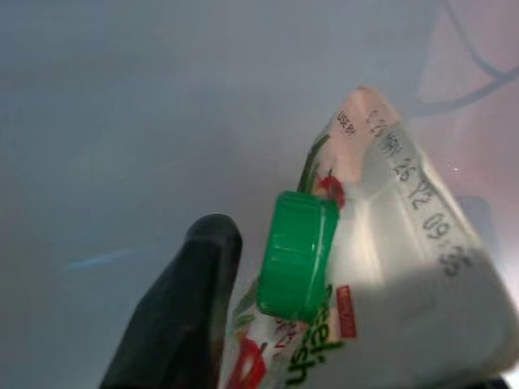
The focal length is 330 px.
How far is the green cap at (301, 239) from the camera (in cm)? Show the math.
True size ≈ 2.9 cm
Edges: (286, 318), (310, 195)
Apparent size = √((310 − 286)² + (318 − 195)²) = 125 px
Depth = focal length × true size ÷ apparent size = 330 × 2.9 ÷ 125 = 7.7 cm
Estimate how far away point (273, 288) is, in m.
0.075
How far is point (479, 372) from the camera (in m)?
0.062
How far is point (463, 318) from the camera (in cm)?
6.7
